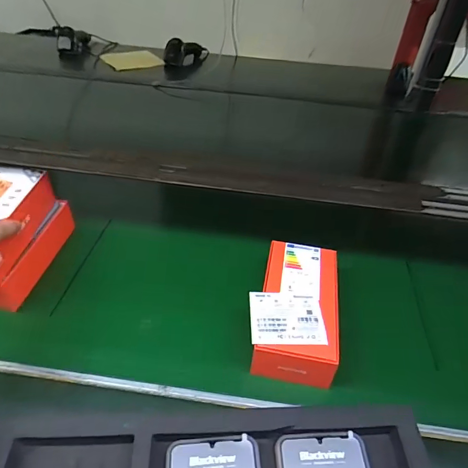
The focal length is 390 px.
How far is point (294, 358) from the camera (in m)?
0.471
